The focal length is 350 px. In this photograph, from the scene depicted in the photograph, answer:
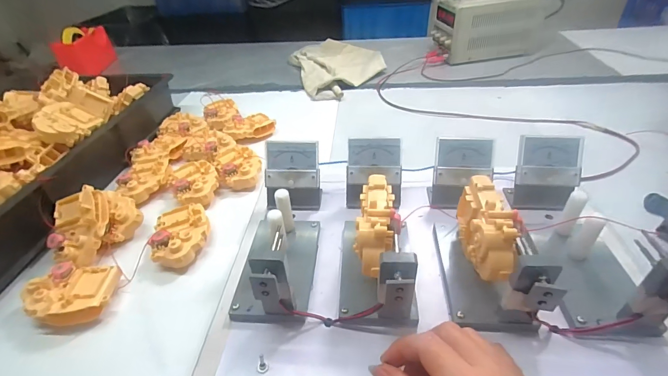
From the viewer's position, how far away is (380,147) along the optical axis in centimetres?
40.1

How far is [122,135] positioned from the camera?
1.998 feet

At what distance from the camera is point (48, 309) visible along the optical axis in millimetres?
368

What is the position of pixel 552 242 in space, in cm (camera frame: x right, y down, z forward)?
(22.5, 5.6, 35.5)

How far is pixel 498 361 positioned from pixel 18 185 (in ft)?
1.88

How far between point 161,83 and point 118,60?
542 millimetres

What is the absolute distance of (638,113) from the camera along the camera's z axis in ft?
2.18

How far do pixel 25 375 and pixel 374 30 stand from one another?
2.08m

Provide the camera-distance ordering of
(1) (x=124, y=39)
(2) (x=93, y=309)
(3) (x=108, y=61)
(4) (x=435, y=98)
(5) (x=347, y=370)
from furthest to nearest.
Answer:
(1) (x=124, y=39), (3) (x=108, y=61), (4) (x=435, y=98), (2) (x=93, y=309), (5) (x=347, y=370)

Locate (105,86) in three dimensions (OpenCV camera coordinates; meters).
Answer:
(-0.435, -0.193, 0.660)

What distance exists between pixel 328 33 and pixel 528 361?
6.736 ft

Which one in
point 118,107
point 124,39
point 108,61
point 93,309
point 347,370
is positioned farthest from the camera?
point 124,39

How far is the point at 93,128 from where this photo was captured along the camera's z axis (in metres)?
0.55

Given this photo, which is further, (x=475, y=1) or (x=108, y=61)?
(x=108, y=61)

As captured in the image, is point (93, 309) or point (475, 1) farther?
point (475, 1)

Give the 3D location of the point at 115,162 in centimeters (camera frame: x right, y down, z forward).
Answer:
(-38.1, -4.5, 60.3)

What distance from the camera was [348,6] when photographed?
1.94 metres

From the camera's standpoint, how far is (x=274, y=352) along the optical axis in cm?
28.6

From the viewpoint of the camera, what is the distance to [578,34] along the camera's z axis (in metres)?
1.09

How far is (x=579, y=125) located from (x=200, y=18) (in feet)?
6.39

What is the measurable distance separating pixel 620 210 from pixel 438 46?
616 millimetres

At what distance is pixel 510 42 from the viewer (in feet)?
3.18
